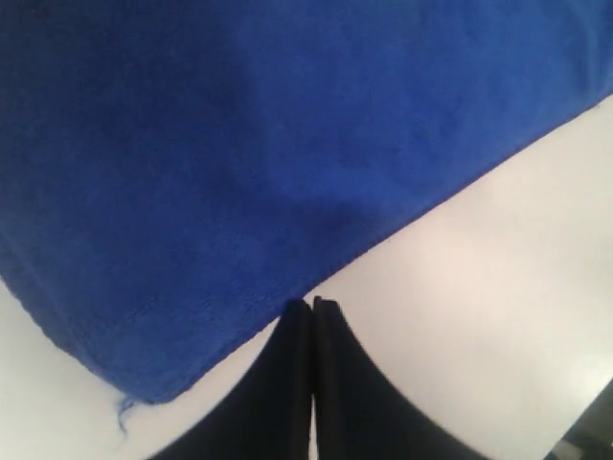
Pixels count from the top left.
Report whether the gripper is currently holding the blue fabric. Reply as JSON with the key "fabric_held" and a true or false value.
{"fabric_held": false}
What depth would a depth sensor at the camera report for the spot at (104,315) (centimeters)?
14.6 cm or so.
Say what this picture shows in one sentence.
The picture shows a blue cloth spread on a light surface with the black tip of a gripper pointing towards its edge.
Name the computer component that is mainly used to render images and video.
The graphics card (GPU)
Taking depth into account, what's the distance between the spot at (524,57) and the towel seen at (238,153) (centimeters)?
Looks like 16.8 cm.
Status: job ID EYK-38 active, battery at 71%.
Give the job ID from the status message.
EYK-38
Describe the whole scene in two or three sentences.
A piece of dark blue fabric lies on a plain, pale surface, with a loose thread hanging from one corner. A black, pointed gripper part reaches in from the bottom edge of the view. A dark area is visible in the bottom right corner.
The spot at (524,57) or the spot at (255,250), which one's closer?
I'd say the spot at (255,250).
